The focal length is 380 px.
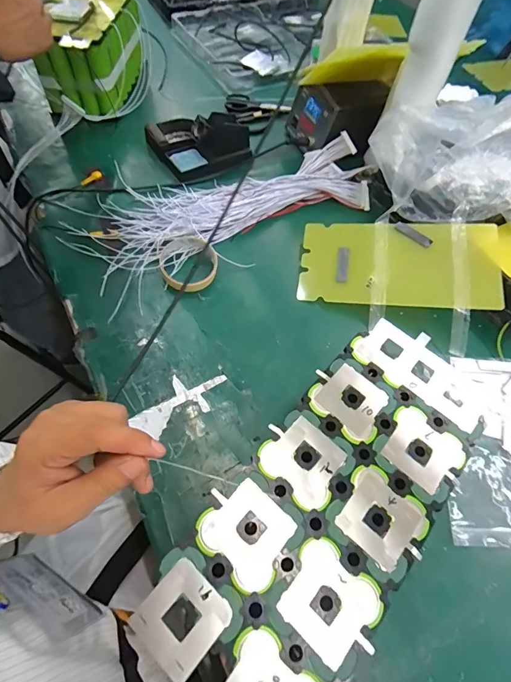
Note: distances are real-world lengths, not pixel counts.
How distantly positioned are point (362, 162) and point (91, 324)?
21.67 inches

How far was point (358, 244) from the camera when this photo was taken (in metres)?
0.575

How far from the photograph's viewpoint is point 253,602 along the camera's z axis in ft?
0.857

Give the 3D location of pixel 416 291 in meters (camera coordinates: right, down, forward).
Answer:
(0.225, -0.070, 0.529)

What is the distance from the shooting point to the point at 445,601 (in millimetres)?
394

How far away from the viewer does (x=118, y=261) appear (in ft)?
1.791

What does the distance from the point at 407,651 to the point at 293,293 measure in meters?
0.424

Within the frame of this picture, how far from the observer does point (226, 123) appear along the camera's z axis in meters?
0.660

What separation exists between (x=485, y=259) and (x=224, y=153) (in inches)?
18.14

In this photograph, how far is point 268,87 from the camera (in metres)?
0.866

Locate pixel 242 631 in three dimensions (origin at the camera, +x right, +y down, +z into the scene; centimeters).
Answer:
(-0.8, 18.9, 25.3)

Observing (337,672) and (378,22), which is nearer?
(337,672)

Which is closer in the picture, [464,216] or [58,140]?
[464,216]

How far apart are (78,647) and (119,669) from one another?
0.075 metres

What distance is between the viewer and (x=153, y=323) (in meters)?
0.518

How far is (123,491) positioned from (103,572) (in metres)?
0.116

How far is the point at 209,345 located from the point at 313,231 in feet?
0.825

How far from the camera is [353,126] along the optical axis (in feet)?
2.211

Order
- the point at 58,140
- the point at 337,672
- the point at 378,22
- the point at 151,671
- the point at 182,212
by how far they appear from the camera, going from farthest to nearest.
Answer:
the point at 378,22 → the point at 58,140 → the point at 182,212 → the point at 151,671 → the point at 337,672

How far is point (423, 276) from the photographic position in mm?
534

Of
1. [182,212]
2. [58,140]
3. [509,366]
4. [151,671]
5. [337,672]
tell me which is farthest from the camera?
[58,140]

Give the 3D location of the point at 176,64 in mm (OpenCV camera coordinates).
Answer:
(-202, -711, 956)

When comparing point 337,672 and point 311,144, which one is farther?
point 311,144
